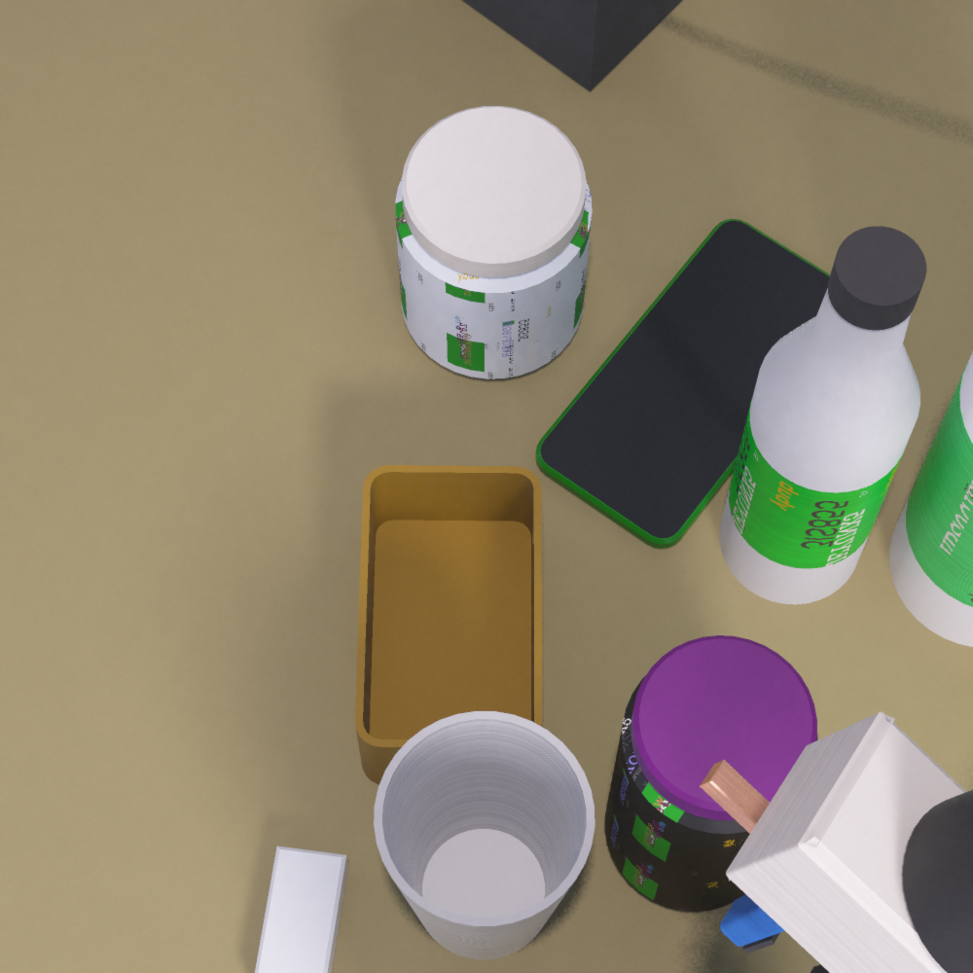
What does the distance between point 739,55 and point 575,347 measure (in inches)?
6.85

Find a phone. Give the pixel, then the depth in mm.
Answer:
[681, 385], 955 mm

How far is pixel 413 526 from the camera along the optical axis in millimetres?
933

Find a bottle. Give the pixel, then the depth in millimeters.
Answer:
(827, 427), 784 millimeters

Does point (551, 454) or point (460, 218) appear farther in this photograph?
point (551, 454)

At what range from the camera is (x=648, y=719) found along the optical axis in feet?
2.475

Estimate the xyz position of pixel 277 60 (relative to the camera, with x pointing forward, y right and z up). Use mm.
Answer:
(1033, -98, 199)

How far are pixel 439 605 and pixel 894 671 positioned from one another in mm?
190

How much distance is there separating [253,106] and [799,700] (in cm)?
42.3

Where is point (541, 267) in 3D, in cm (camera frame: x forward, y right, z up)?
(88.9, 2.2, 8.8)

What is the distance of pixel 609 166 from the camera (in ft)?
3.314

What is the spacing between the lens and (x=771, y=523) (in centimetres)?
86.0

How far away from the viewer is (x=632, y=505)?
932 millimetres

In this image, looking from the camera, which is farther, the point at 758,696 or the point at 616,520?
the point at 616,520

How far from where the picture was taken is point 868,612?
921 millimetres

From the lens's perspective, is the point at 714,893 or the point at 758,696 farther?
the point at 714,893

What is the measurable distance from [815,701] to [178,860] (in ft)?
0.873

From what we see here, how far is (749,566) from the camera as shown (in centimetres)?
90.6

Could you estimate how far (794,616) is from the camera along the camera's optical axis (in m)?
0.921
